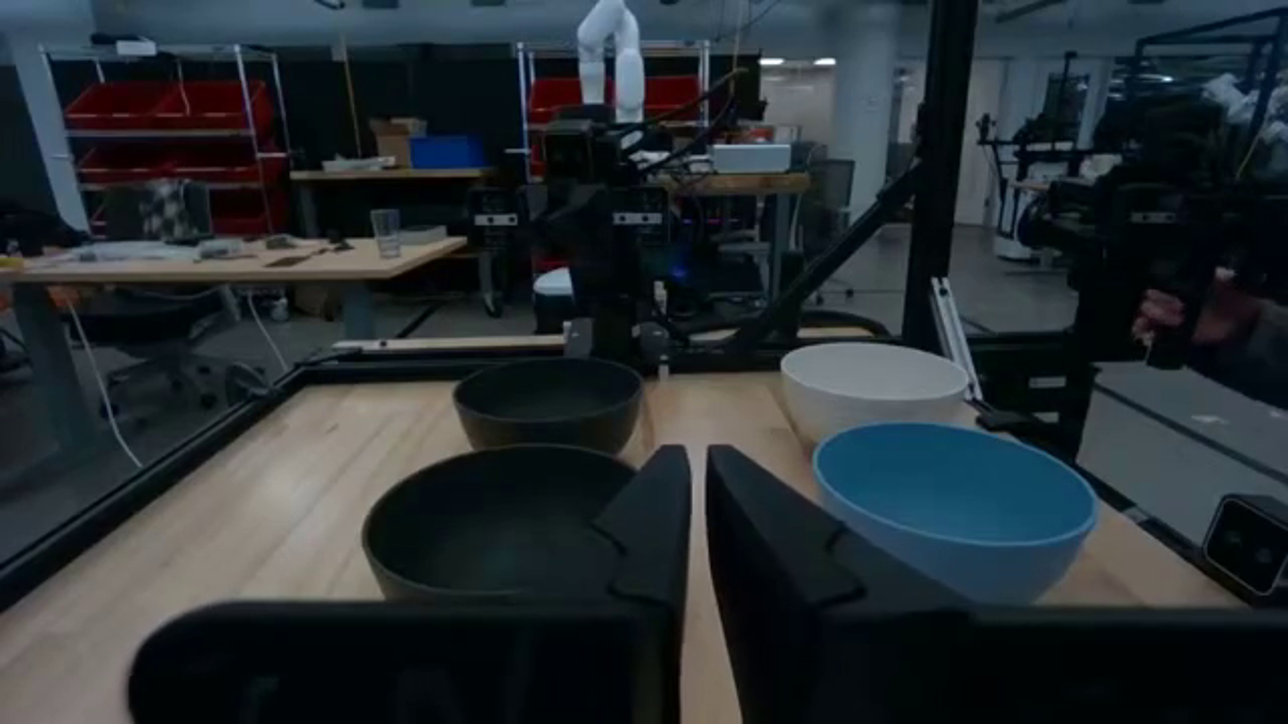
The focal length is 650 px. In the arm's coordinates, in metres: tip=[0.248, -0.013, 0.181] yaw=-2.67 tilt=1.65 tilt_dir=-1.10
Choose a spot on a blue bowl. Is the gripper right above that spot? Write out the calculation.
Blue bowl: at (973, 505)
Going straight down, the gripper lands: below the image
Offset right in the image ≈ 0.201 m
Offset up in the image ≈ 0.285 m
Image right, in the arm's axes = (cos(yaw), sin(yaw)) = (cos(-2.67), sin(-2.67)) = (-0.891, -0.454)
Image up, in the arm's axes = (-sin(yaw), cos(yaw)) = (0.454, -0.891)
Move = offset right × image right + offset up × image up = 0.201 × (-0.891, -0.454) + 0.285 × (0.454, -0.891) = (-0.050, -0.345) m
Target = tip + move = (0.248, -0.013) + (-0.050, -0.345) = (0.198, -0.358) m
Distance to move = √((-0.050)² + (-0.345)²) = 0.349 m
Lined up (within 0.02 m)? 0.349 ≥ 0.02, so no
